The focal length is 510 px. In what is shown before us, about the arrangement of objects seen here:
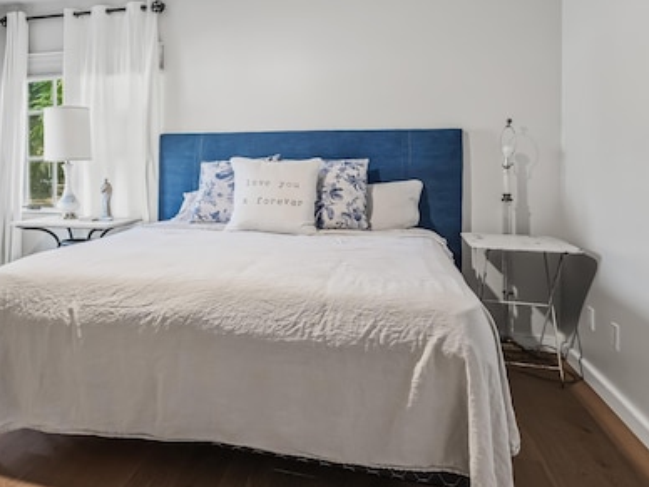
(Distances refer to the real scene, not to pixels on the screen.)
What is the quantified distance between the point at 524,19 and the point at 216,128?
83.3 inches

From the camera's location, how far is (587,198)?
296cm

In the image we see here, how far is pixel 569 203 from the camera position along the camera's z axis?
3234 mm

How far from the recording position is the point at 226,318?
1.68 meters

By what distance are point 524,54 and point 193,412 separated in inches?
114

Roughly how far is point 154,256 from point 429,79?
2220 mm

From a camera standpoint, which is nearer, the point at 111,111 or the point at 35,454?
the point at 35,454

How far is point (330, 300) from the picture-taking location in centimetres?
165

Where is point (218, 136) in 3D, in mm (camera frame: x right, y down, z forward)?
(-772, -774, 3566)

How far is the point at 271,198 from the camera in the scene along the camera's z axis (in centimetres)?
297

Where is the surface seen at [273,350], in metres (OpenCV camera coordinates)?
(-0.17, 0.34, 1.66)

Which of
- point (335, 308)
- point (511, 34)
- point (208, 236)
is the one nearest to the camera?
point (335, 308)

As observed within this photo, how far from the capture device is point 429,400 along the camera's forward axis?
1.58 metres

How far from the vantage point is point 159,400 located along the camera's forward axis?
173cm

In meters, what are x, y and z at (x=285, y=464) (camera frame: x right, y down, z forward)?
(-0.16, 0.82, 1.99)

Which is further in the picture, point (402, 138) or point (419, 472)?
point (402, 138)

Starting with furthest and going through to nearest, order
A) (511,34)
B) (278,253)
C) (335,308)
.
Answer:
(511,34) → (278,253) → (335,308)

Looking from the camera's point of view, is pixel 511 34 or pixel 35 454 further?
pixel 511 34

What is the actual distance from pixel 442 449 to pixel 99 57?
3.48m

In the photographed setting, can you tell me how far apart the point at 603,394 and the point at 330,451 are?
1.71 metres

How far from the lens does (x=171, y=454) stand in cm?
200

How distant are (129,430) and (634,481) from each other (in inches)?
70.8

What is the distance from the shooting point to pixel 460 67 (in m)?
3.37
